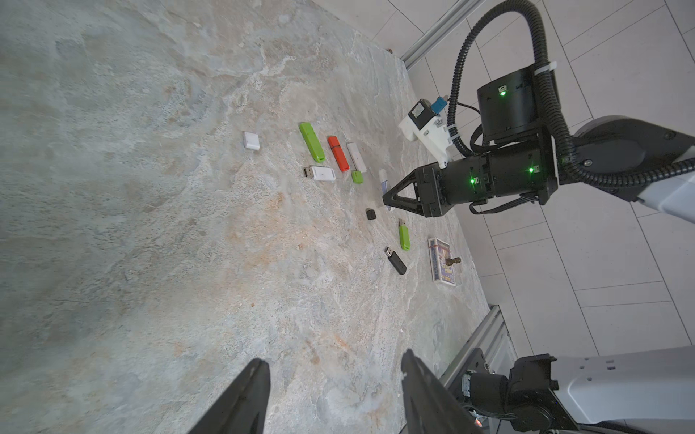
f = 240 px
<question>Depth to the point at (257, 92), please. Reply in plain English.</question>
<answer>The distance between the lens and the point at (257, 92) is 31.6 cm.</answer>
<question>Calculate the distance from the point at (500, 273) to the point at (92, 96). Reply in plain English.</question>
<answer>Between the point at (500, 273) and the point at (92, 96), the distance is 82.6 cm.</answer>
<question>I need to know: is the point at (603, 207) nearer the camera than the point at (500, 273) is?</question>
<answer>yep</answer>
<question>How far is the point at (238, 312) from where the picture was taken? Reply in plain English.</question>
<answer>In this image, the depth of the point at (238, 312) is roughly 22.9 cm.</answer>
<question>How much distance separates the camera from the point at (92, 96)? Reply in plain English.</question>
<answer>Looking through the camera, the point at (92, 96) is about 20.0 cm away.</answer>
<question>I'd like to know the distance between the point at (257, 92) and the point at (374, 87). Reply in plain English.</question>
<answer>The 3D distance between the point at (257, 92) and the point at (374, 87) comes to 32.7 cm.</answer>
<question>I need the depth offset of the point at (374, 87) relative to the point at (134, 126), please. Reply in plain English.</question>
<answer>Relative to the point at (134, 126), the point at (374, 87) is further back by 33.5 cm.</answer>
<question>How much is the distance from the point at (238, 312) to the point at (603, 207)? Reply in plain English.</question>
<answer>The straight-line distance between the point at (238, 312) and the point at (603, 207) is 73.2 cm.</answer>
